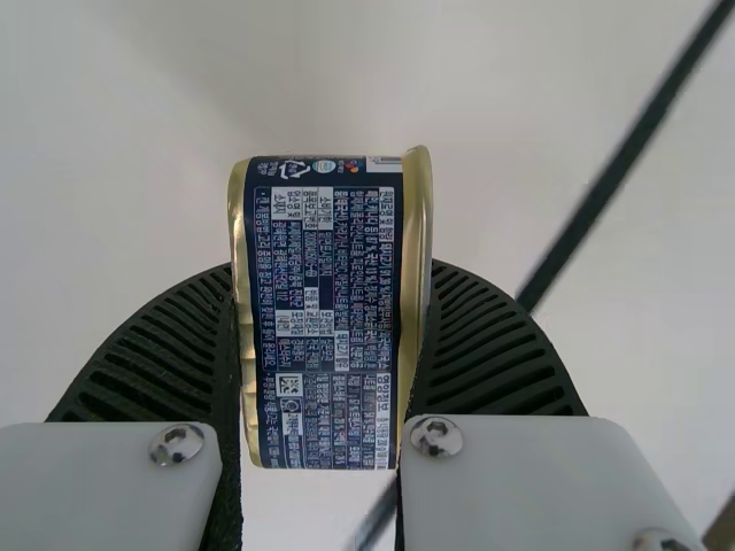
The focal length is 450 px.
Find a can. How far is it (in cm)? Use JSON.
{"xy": [330, 230], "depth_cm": 10.2}
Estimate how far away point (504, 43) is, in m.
0.253
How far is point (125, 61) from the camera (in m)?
0.203
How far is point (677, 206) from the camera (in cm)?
31.6
